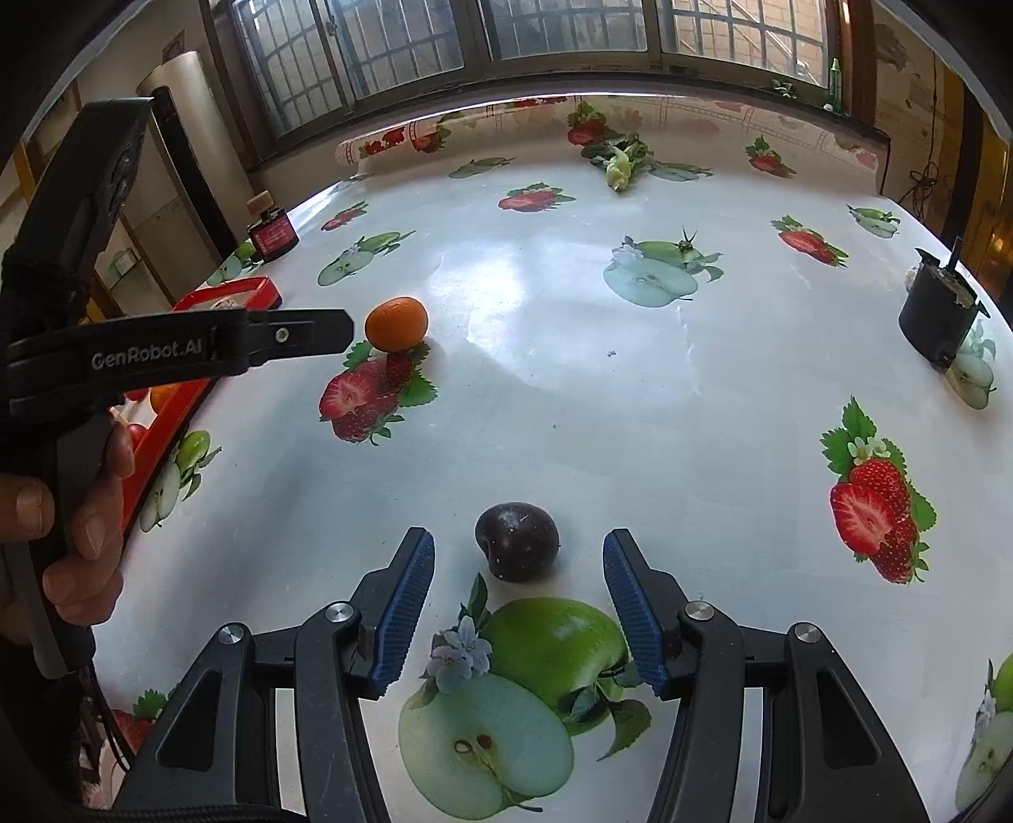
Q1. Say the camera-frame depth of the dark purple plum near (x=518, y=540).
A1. ~12 cm

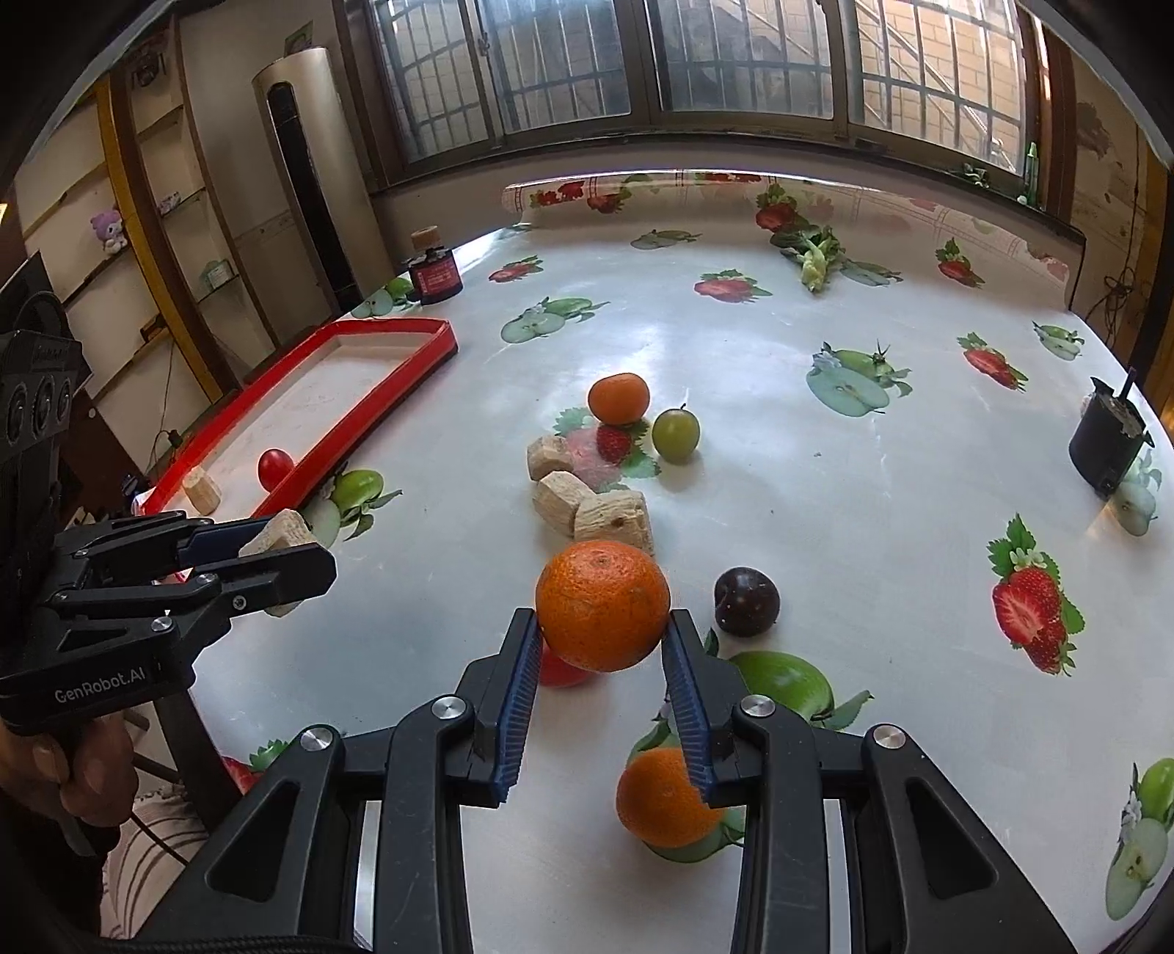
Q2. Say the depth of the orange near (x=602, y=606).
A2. ~11 cm

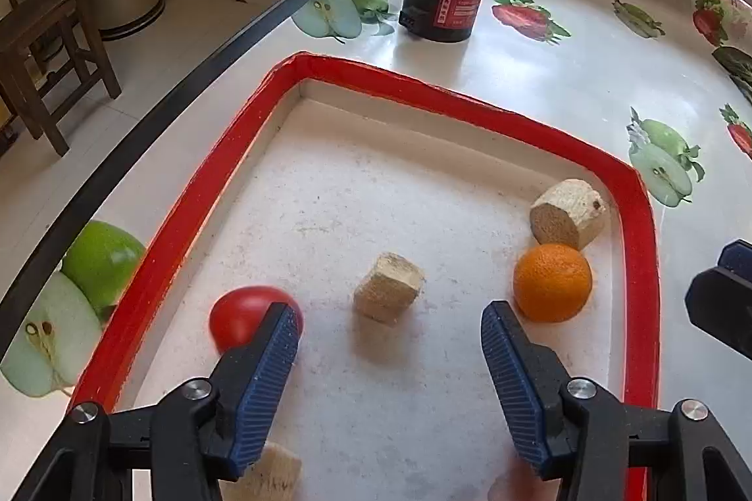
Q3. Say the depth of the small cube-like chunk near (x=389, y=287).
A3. ~14 cm

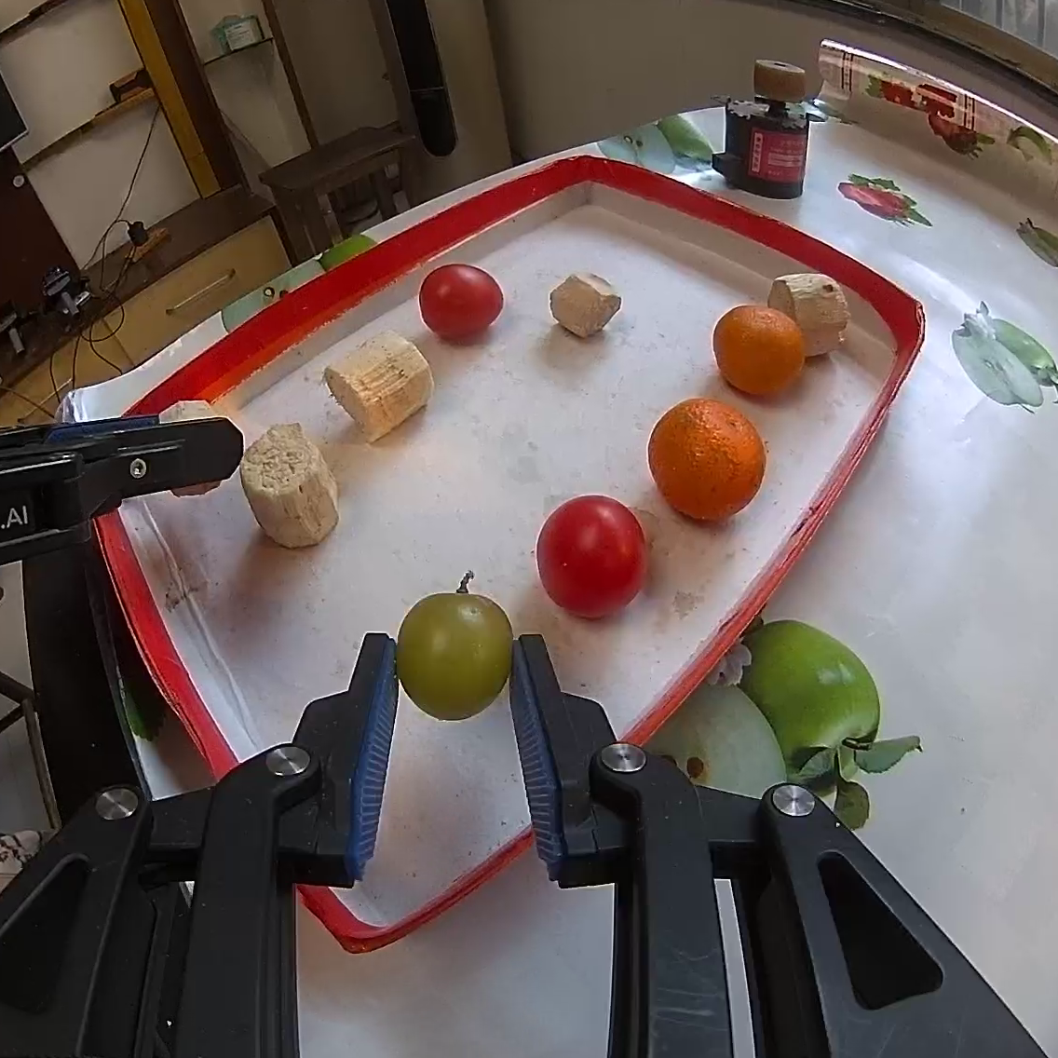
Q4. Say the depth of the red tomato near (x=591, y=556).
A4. ~14 cm

